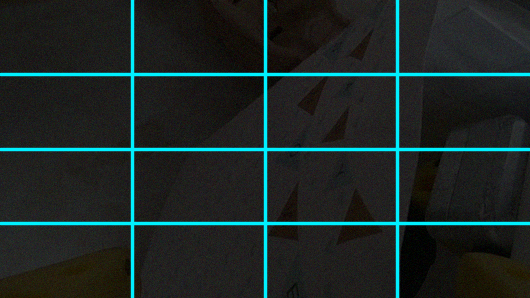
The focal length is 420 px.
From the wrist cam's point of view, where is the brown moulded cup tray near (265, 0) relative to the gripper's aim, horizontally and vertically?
left: 30 millimetres / up: 2 millimetres
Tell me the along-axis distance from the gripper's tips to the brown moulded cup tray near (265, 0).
approximately 321 millimetres
